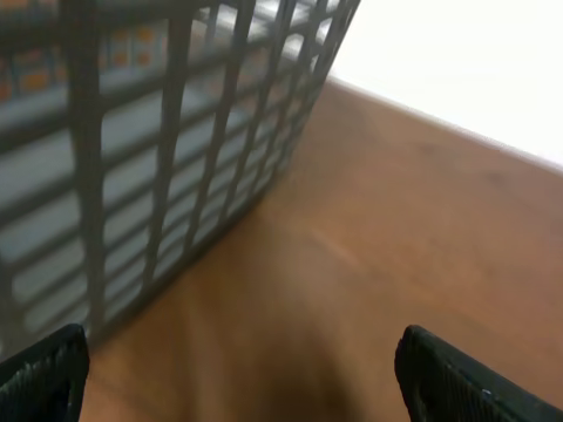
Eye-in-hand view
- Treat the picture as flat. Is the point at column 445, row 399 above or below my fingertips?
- Below.
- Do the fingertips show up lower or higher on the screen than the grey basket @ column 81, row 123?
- Lower.
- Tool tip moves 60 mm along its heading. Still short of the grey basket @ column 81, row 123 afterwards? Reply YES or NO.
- NO.
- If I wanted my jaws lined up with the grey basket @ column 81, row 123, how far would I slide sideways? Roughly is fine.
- 0.04 m left.
